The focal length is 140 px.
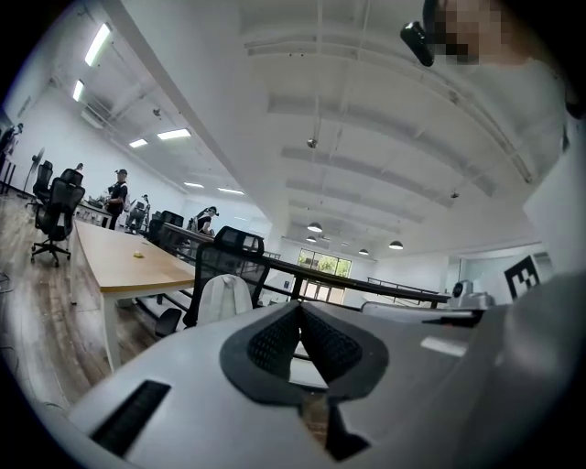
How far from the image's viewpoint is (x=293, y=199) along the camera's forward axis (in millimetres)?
5663

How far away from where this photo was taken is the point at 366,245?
691.8 cm

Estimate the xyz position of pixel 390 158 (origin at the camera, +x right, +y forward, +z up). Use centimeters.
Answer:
(225.0, 264.4, 178.1)

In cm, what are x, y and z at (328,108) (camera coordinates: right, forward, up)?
(58.9, 192.4, 221.8)

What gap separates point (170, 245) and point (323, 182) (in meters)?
4.32

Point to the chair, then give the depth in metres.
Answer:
[229, 249], 0.913 metres

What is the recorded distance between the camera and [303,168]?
3.92m

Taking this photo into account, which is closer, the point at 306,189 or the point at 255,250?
the point at 255,250

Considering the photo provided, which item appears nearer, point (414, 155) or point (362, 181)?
point (414, 155)

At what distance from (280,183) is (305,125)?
221.1 cm

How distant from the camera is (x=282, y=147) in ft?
11.13

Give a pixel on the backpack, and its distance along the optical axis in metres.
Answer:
[223, 298], 0.643 metres

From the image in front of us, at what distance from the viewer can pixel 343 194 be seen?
4.61m

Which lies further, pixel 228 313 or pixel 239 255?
pixel 239 255

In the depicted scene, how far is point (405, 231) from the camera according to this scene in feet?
17.22

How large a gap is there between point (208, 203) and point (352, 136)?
5.77 m

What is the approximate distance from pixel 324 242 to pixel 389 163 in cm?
462.4

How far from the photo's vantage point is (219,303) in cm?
61.3

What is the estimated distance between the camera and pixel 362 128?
2012mm
